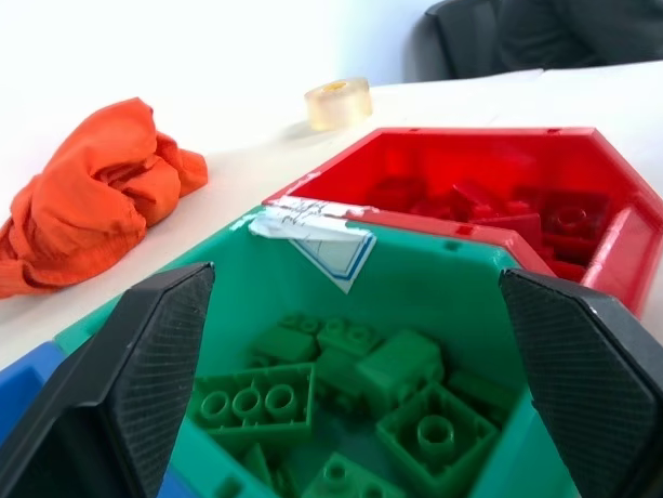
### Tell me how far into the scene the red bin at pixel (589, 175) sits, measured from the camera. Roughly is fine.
23 cm

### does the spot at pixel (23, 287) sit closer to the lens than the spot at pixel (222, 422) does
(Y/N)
N

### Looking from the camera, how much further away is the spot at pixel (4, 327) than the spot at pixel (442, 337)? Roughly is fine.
18 cm

